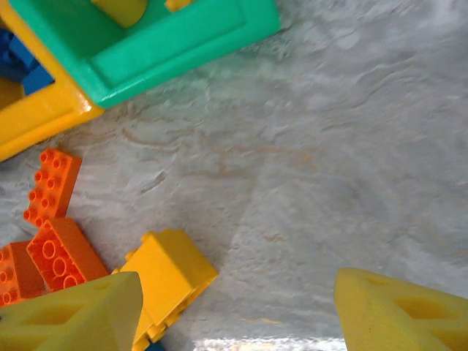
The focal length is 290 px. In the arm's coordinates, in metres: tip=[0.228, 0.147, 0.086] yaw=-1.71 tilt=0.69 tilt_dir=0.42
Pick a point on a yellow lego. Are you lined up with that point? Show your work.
Yellow lego: at (174, 270)
Spot straight below the gripper: (290, 253)
Offset right in the image ≈ -0.055 m
Offset up in the image ≈ -0.007 m
Image right, in the arm's axes = (cos(yaw), sin(yaw)) = (cos(-1.71), sin(-1.71)) = (-0.139, -0.990)
Image up, in the arm's axes = (-sin(yaw), cos(yaw)) = (0.990, -0.139)
Move = offset right × image right + offset up × image up = -0.055 × (-0.139, -0.990) + (-0.007) × (0.990, -0.139) = (0.001, 0.055) m
Goal = tip + move = (0.228, 0.147) + (0.001, 0.055) = (0.229, 0.202) m
Distance to move = √(0.001² + 0.055²) = 0.055 m
Lined up (within 0.02 m)? 0.055 ≥ 0.02, so no
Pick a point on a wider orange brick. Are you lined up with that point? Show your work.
Wider orange brick: at (22, 283)
Spot straight below the gripper: (290, 253)
Offset right in the image ≈ -0.203 m
Offset up in the image ≈ -0.027 m
Image right, in the arm's axes = (cos(yaw), sin(yaw)) = (cos(-1.71), sin(-1.71)) = (-0.139, -0.990)
Image up, in the arm's axes = (-sin(yaw), cos(yaw)) = (0.990, -0.139)
Move = offset right × image right + offset up × image up = -0.203 × (-0.139, -0.990) + (-0.027) × (0.990, -0.139) = (0.001, 0.205) m
Goal = tip + move = (0.228, 0.147) + (0.001, 0.205) = (0.229, 0.352) m
Distance to move = √(0.001² + 0.205²) = 0.205 m
Lined up (within 0.02 m)? 0.205 ≥ 0.02, so no
